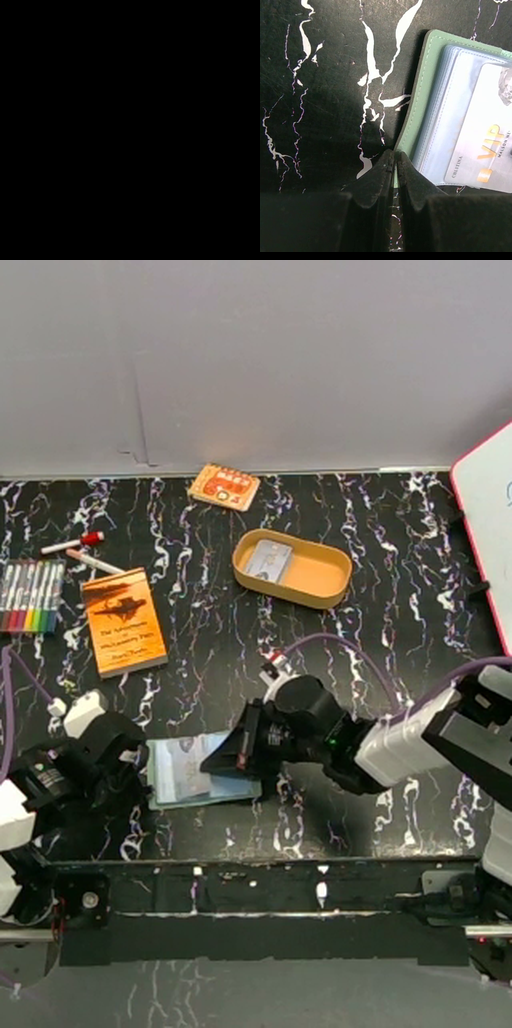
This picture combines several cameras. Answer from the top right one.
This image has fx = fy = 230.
The distance from the fingertips to the sage-green card holder at [426, 94] is 45 millimeters.
The side-to-side move that centers the gripper on the silver credit card at [494, 132] is 66 millimeters to the right.
Looking through the camera, the silver credit card at [494, 132] is about 150 millimeters away.
